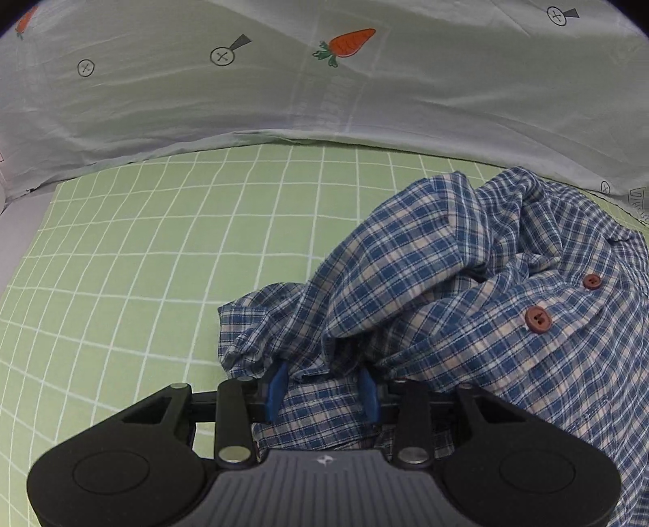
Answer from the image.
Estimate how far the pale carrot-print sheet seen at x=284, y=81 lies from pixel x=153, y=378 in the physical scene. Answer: Just about 32.8 centimetres.
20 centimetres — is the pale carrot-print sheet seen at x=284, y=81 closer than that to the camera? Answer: no
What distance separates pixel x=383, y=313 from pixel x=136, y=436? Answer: Looks like 9.0 centimetres.
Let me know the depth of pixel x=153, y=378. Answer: Close to 18.1 centimetres.
